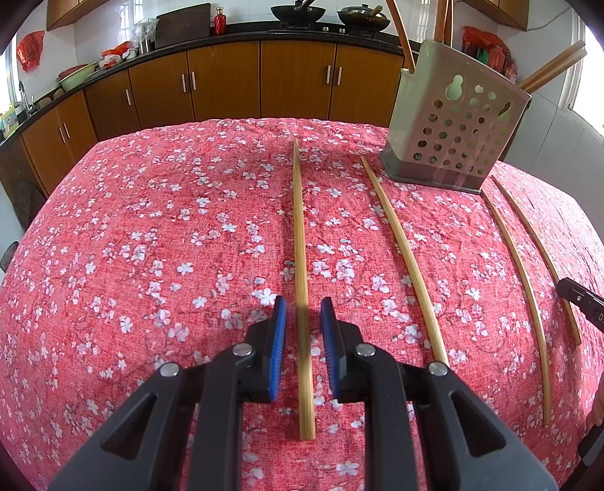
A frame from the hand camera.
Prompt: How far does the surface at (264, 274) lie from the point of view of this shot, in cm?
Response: Looks like 14.0 cm.

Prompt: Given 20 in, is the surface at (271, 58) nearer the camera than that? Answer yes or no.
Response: no

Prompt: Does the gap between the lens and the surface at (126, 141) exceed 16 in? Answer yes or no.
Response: no

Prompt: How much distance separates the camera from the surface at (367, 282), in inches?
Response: It's about 5.5 in away.

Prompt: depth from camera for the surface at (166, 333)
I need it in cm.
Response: About 11.1 cm from the camera.

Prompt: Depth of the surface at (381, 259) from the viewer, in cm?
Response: Looks like 15.2 cm.

